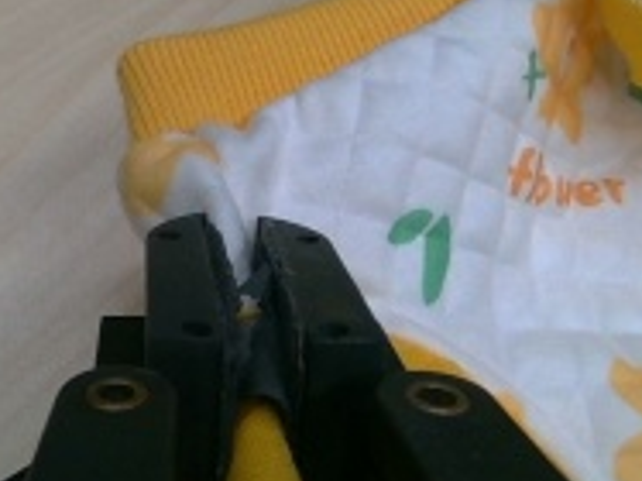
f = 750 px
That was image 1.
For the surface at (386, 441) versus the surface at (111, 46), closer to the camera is the surface at (386, 441).
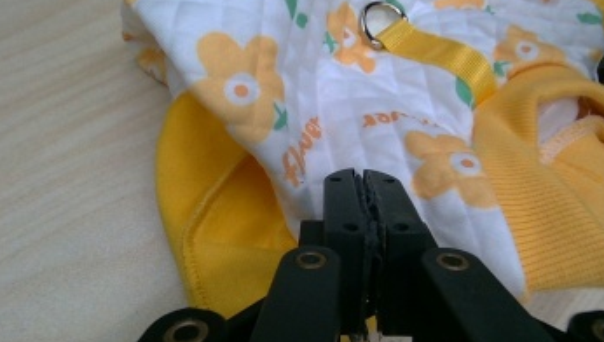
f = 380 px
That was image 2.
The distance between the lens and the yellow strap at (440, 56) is 14.5 centimeters.
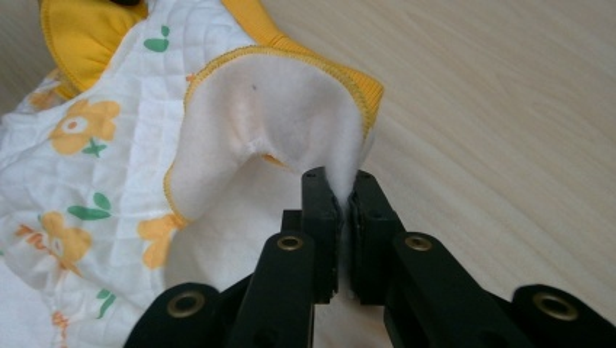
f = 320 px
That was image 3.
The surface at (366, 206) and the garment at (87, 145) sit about 11.0 centimeters from each other.
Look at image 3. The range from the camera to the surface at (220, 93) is 10.5 centimeters.
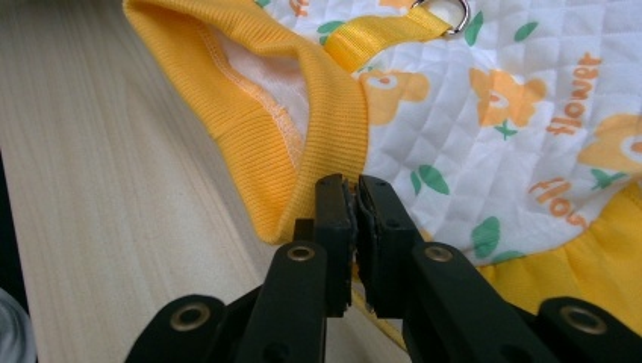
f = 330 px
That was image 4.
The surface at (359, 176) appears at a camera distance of 9.2 centimeters.
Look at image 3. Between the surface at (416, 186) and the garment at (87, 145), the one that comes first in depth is the garment at (87, 145).
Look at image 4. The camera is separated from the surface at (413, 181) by 9.5 centimeters.
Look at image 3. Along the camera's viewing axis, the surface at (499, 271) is 15.2 centimeters out.
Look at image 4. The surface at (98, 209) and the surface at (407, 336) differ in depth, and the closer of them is the surface at (407, 336).
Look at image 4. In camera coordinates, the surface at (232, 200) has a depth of 13.6 centimeters.
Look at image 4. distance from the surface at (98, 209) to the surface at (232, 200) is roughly 5.9 centimeters
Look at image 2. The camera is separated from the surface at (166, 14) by 9.3 centimeters.
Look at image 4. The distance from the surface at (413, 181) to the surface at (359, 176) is 1.6 centimeters.
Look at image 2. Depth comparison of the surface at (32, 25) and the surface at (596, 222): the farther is the surface at (32, 25).
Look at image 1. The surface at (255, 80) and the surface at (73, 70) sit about 7.2 centimeters from each other.
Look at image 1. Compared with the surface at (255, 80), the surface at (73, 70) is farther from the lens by 5.0 centimeters.
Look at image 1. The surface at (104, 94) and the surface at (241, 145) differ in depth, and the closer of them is the surface at (241, 145).
